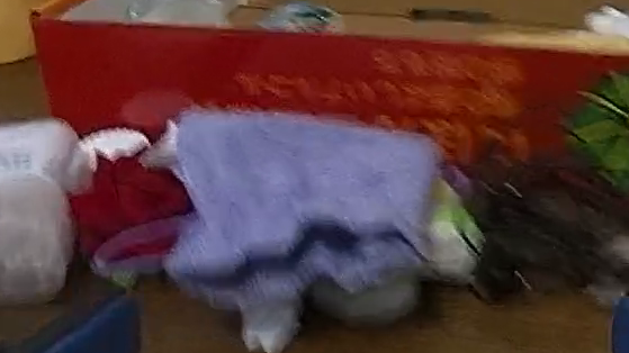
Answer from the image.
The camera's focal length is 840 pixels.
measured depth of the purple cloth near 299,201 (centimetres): 25.1
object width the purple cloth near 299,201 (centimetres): 7.3
